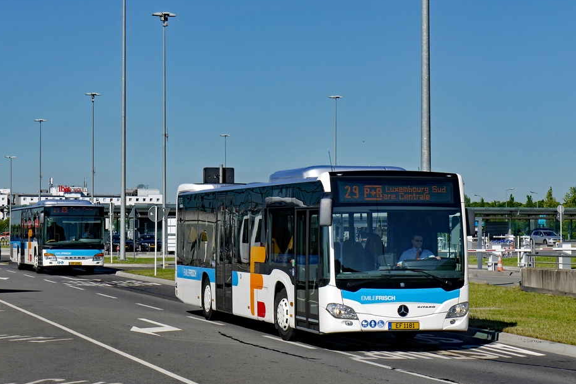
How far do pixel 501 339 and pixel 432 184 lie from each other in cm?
313

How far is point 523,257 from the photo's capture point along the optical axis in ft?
111

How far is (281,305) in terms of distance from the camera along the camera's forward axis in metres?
14.6

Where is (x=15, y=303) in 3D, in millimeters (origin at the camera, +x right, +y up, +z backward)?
(-6900, -2816, -21894)

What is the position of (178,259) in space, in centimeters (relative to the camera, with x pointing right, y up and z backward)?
(-256, -159, -2024)

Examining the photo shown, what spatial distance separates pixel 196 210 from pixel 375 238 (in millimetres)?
7013

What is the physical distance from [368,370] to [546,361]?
2.85 meters

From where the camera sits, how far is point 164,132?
4954cm

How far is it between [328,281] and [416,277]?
1325mm

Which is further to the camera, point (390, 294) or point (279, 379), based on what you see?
point (390, 294)

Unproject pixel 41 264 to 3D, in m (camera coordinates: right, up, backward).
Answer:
(-10.54, -3.11, -36.97)

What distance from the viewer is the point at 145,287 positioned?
2945 centimetres

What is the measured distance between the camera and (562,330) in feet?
49.5

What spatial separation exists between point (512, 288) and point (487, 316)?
8.57 metres

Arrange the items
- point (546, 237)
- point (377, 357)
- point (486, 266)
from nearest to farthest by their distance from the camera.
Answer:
point (377, 357), point (486, 266), point (546, 237)

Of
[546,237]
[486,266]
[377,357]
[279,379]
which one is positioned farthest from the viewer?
[546,237]

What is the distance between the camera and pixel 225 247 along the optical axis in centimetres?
1725

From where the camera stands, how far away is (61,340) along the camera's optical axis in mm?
14228

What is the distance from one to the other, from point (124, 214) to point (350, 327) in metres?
34.6

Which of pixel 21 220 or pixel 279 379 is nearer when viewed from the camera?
pixel 279 379

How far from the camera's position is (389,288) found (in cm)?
1288

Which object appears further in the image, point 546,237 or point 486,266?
point 546,237

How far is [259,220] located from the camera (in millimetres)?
15704
